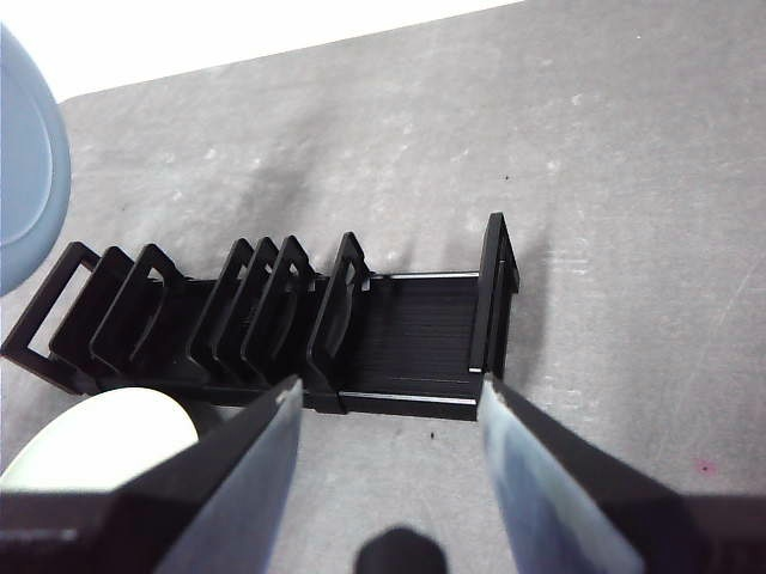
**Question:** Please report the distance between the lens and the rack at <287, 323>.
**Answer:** 41.4 centimetres

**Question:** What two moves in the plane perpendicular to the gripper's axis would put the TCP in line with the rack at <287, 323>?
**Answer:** left: 8.0 centimetres, down: 10.5 centimetres

